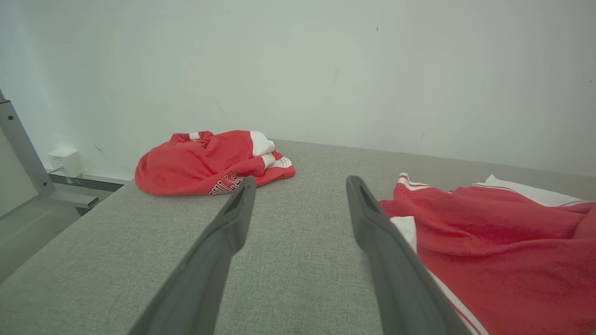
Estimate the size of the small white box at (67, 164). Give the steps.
Actual size ≈ 10.4 cm
Edge pixels: (61, 148), (72, 176)
Size in the image = √((72 − 61)² + (176 − 148)²) = 30 px
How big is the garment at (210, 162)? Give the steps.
Actual size ≈ 23.6 cm
Edge pixels: (138, 165), (289, 160)
Size in the image = √((289 − 138)² + (165 − 160)²) = 151 px
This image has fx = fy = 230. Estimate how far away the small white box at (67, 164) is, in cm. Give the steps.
Depth = focal length × actual size / size in the image = 230 × 10.4 / 30 = 79.7 cm
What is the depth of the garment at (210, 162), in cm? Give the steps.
Depth = focal length × actual size / size in the image = 230 × 23.6 / 151 = 35.9 cm
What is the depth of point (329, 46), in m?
0.552
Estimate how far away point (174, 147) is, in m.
0.337
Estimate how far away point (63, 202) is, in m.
0.671
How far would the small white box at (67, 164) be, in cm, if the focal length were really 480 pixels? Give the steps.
Depth = focal length × actual size / size in the image = 480 × 10.4 / 30 = 166.4 cm
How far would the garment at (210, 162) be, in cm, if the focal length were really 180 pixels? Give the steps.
Depth = focal length × actual size / size in the image = 180 × 23.6 / 151 = 28.1 cm
